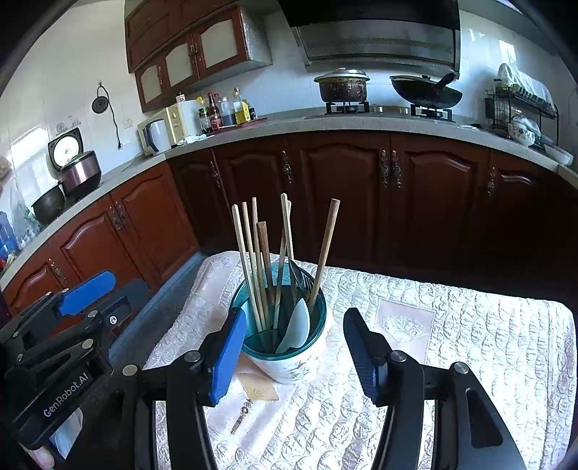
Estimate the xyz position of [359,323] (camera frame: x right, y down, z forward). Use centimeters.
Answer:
(3.3, 3.2, 10.1)

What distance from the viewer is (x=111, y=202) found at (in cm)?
82.2

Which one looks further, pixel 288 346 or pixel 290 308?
pixel 290 308

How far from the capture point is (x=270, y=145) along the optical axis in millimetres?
839

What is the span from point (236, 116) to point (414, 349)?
4.506 feet

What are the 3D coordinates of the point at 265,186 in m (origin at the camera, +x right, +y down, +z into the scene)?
(-0.115, -0.324, 0.979)

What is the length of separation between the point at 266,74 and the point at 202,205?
94.7 cm

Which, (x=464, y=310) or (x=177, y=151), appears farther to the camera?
(x=177, y=151)

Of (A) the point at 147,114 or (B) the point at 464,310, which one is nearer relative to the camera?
(B) the point at 464,310

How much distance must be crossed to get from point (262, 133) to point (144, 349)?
3.994 feet

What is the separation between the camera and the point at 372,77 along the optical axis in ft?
2.87

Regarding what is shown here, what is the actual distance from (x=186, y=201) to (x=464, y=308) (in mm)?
1396

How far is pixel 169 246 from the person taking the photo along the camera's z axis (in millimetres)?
1243

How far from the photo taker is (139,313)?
42.28 inches

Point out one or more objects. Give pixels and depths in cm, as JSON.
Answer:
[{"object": "fork", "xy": [300, 278], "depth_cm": 27.7}, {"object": "white spoon", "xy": [296, 325], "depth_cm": 23.9}, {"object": "cream quilted cloth", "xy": [452, 344], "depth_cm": 26.7}]

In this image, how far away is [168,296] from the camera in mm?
1246

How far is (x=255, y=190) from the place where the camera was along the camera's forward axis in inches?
39.84

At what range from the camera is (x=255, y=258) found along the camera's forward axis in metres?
0.29
